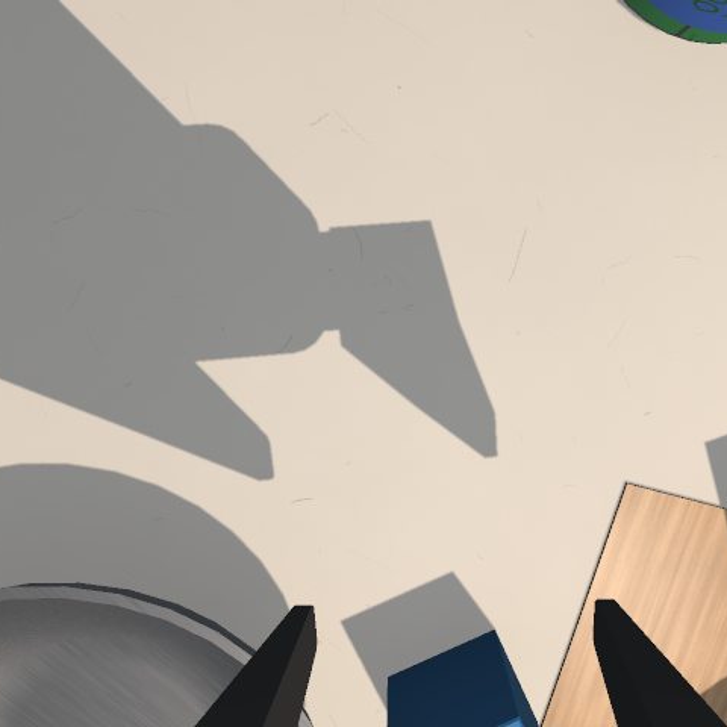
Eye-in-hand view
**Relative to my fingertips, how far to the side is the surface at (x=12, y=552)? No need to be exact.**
left by 13 cm

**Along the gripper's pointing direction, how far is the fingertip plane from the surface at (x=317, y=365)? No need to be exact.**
about 5 cm

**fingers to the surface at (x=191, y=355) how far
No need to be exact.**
about 10 cm

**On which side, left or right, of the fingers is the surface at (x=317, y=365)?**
left

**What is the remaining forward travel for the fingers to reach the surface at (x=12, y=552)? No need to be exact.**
about 3 cm

